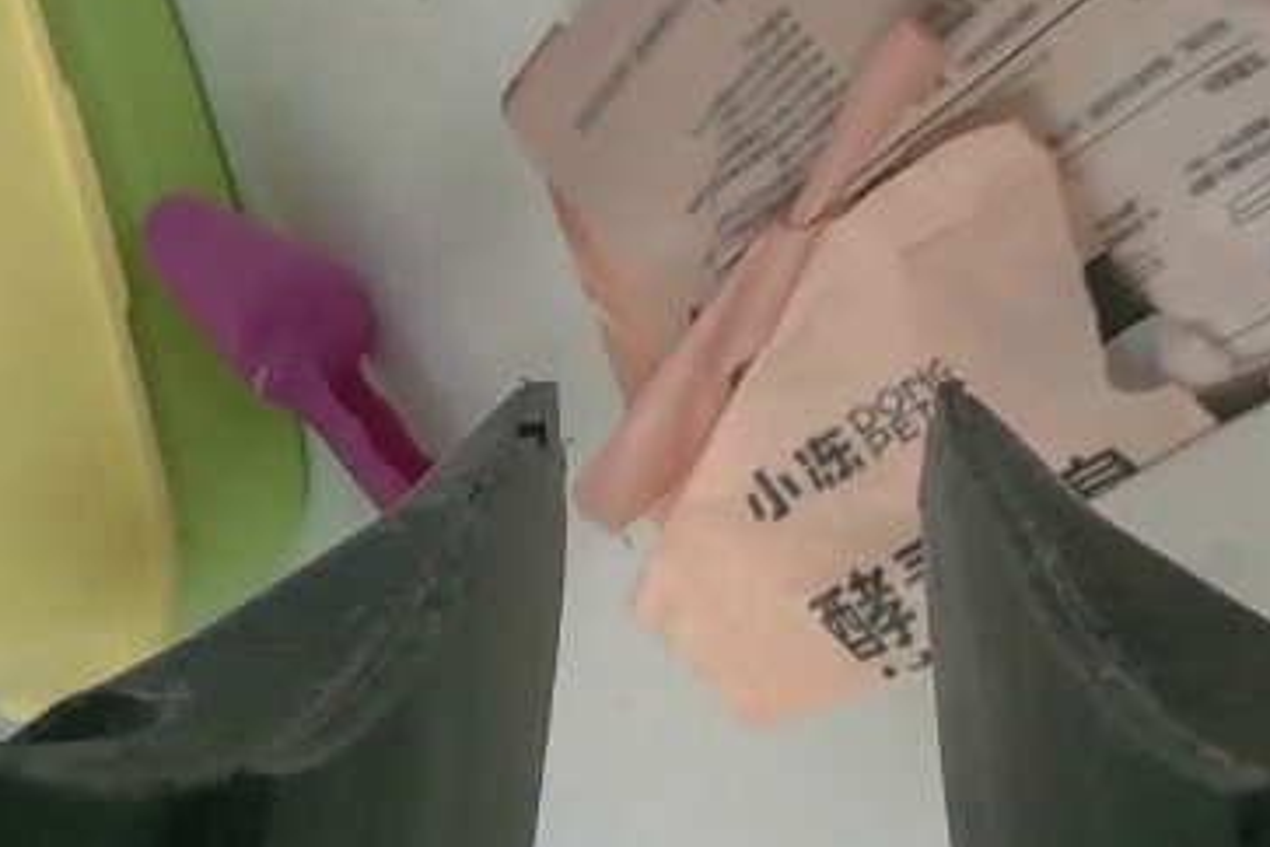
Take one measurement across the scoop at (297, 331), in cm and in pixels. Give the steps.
True span ≈ 5.8 cm
Edge pixels: (246, 383), (355, 274)
Apparent span = sqrt((355 - 246)^2 + (383 - 274)^2) = 154 px
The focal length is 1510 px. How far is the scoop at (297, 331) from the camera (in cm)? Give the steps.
Depth = focal length * true span / apparent span = 1510 * 5.8 / 154 = 56.9 cm
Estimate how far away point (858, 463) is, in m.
0.371
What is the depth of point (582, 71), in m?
0.411
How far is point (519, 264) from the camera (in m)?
0.528
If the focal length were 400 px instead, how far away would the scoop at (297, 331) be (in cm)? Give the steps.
Depth = focal length * true span / apparent span = 400 * 5.8 / 154 = 15.1 cm
